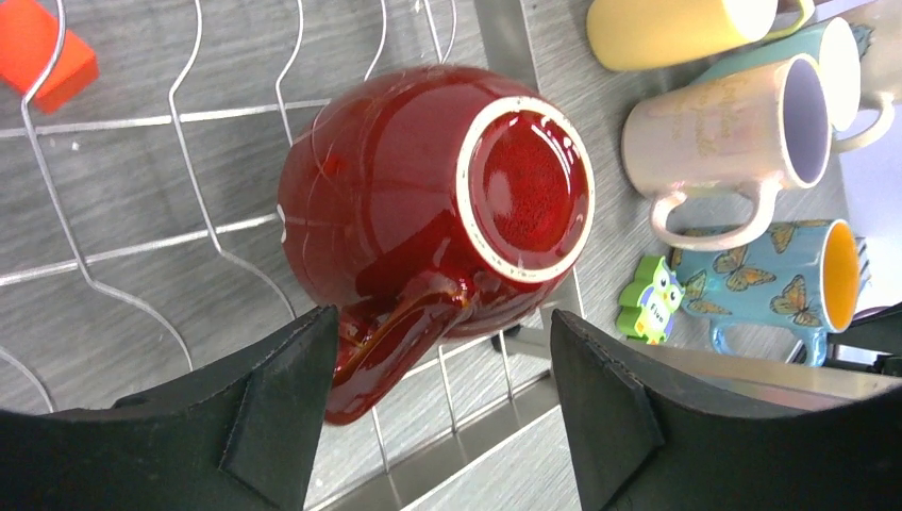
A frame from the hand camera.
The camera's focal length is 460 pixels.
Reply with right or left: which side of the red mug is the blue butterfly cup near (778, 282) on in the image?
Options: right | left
right
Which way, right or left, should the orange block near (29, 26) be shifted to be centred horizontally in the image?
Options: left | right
right
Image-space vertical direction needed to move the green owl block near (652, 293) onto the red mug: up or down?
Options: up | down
up
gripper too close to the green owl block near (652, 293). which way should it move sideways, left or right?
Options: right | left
left
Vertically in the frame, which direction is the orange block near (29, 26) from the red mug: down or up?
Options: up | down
up
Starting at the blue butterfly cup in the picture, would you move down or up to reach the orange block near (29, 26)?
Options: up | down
up
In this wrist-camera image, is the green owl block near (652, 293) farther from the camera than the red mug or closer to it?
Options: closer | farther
farther
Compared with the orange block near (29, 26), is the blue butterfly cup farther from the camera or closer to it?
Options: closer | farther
farther
